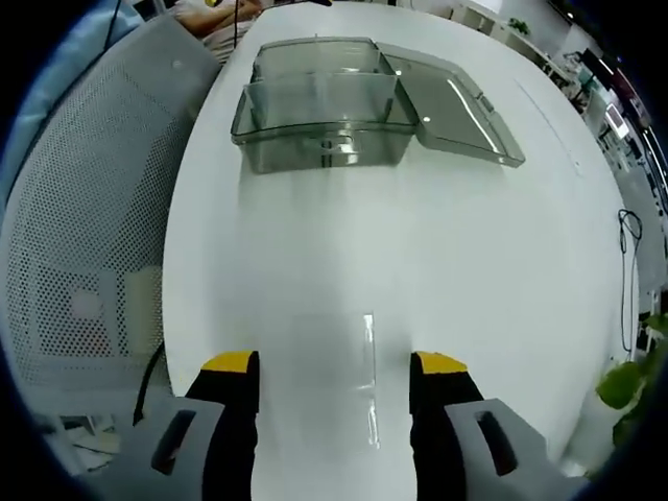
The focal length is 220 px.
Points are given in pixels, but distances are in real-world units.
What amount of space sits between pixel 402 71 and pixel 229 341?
10.73 inches

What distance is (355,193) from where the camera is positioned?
0.480 feet

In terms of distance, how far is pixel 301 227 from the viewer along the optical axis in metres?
0.140

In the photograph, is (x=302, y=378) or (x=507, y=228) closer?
(x=302, y=378)

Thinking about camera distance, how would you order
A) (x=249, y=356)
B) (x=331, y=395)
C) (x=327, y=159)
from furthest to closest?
(x=327, y=159) → (x=331, y=395) → (x=249, y=356)

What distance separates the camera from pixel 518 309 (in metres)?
0.127

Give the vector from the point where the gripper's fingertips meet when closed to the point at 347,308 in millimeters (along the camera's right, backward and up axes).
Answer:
(3, -3, 30)

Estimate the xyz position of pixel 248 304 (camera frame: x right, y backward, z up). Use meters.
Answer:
(-0.053, -0.127, -0.030)

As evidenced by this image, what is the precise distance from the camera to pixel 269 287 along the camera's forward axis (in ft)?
0.427

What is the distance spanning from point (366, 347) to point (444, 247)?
0.083 m

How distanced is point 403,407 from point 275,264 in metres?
0.125

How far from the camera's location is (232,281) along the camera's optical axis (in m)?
0.131

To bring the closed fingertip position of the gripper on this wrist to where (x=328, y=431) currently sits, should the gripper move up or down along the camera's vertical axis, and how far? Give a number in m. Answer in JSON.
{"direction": "down", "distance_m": 0.051}

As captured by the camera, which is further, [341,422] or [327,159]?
[327,159]

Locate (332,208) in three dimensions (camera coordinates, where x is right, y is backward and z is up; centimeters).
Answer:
(-0.2, -14.4, 3.1)

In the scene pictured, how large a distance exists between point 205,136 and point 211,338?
0.179 metres

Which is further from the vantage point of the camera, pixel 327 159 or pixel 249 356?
pixel 327 159

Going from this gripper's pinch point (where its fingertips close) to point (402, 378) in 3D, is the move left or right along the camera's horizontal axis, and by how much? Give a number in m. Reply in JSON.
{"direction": "right", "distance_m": 0.038}

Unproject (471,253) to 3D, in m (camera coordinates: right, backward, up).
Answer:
(0.098, -0.137, 0.002)

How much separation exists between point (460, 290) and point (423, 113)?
0.136 metres

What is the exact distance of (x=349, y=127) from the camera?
10.8cm

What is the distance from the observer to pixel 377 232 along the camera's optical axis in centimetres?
14.0

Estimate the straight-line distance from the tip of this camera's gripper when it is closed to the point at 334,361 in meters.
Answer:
0.007

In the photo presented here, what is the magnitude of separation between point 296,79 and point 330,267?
5.17 inches

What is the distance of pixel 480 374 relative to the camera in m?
0.116

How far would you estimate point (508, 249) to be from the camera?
13.9 cm

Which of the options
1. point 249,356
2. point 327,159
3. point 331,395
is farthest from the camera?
point 327,159
